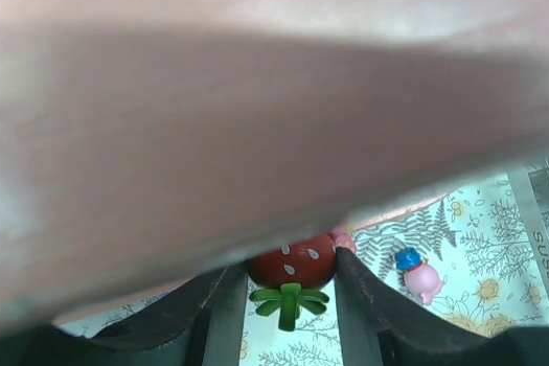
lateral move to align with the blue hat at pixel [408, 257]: 10 cm to the right
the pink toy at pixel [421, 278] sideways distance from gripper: 11 cm to the right
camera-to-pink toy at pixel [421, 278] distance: 36 cm
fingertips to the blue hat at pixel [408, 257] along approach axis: 12 cm
